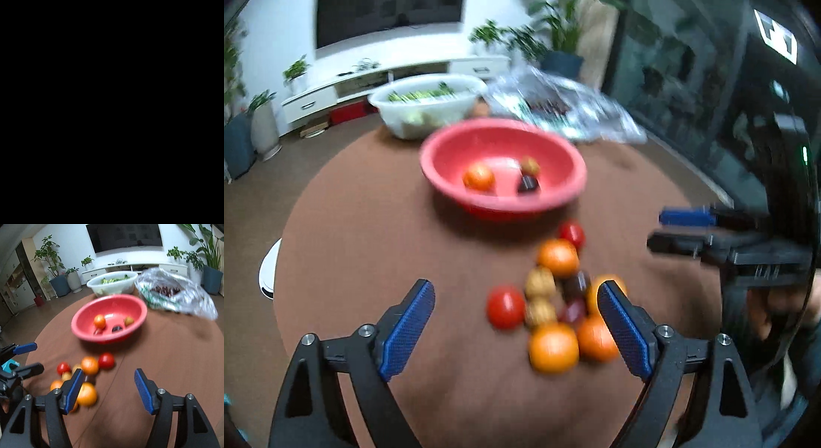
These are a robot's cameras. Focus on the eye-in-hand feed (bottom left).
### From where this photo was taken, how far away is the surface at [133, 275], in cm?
43.3

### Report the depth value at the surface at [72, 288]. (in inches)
82.9

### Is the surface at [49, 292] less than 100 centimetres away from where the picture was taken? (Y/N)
N.

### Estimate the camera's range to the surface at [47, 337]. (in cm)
35.0

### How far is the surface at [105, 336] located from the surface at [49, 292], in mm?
3072

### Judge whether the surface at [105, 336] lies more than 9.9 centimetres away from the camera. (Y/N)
Y.

